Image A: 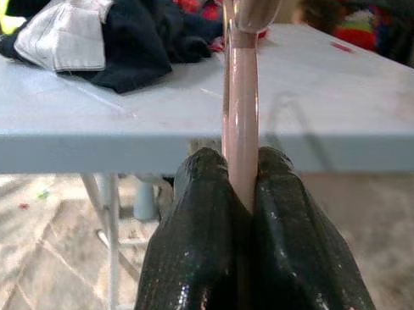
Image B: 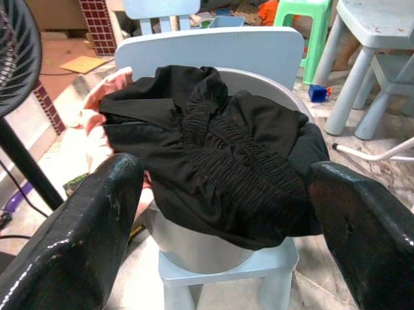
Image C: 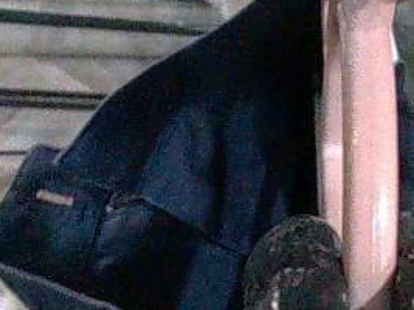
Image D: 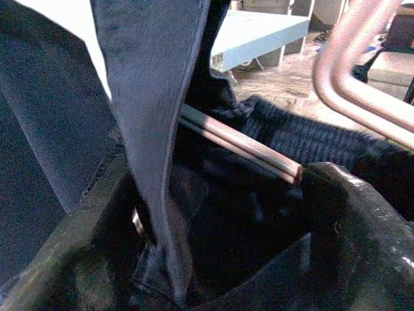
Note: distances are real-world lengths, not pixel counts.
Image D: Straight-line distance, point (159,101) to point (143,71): 0.009 m.
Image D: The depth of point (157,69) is 0.067 m.
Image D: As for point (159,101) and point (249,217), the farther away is point (249,217).
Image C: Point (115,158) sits 0.172 m from the camera.
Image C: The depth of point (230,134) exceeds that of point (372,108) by 0.086 m.
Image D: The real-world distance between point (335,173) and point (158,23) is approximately 0.066 m.
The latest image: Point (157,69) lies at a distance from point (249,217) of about 0.074 m.
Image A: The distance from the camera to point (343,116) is 0.344 m.
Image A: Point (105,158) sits 0.285 m from the camera.
